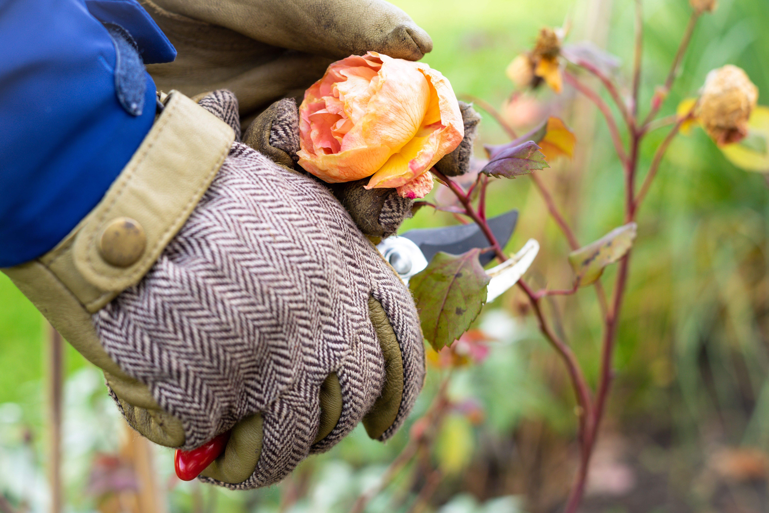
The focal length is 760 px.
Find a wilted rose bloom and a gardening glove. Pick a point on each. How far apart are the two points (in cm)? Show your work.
Wilted rose bloom: at (378, 124), depth ≈ 28.4 cm
Gardening glove: at (231, 303), depth ≈ 25.6 cm
Gap in the image plane ≈ 8.2 cm
Depth gap = 28.4 − 25.6 = 2.8 cm
Straight-line distance = √(gap in the image plane² + depth gap²) = √(8.2² + 2.8²) = 8.7 cm
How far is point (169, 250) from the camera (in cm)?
26.2
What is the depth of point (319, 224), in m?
0.283
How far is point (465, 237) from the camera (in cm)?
41.3
